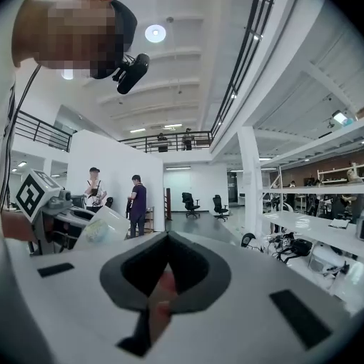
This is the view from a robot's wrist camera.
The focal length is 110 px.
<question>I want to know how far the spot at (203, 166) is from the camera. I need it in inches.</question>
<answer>I'd say 224.4 in.</answer>
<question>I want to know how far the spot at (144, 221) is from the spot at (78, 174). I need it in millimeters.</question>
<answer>The distance is about 3162 mm.</answer>
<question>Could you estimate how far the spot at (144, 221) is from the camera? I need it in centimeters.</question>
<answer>Approximately 243.2 cm.</answer>
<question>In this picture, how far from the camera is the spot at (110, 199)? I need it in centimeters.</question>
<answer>About 273.2 cm from the camera.</answer>
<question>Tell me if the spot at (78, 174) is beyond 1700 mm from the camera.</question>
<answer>yes</answer>
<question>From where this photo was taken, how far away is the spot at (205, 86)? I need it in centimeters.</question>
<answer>About 347.5 cm from the camera.</answer>
